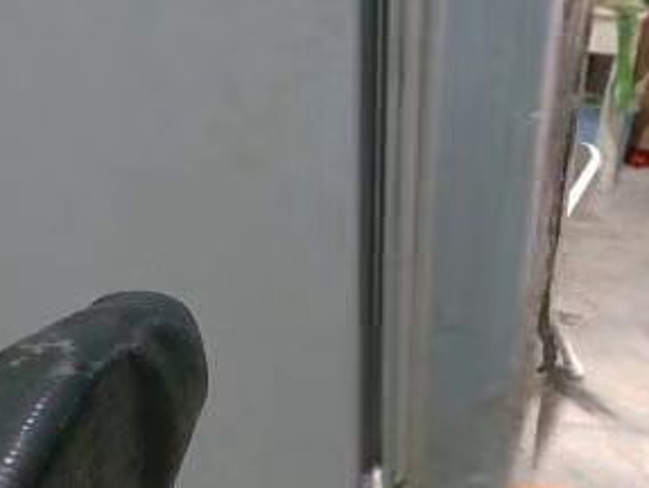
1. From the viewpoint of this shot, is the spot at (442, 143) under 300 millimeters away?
yes
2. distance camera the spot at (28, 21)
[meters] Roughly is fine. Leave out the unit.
0.22
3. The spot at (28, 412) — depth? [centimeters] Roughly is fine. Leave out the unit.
7
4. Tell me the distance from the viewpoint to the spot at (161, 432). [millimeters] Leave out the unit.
91
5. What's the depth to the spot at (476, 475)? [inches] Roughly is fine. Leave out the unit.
10
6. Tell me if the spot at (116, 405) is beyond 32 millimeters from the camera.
yes
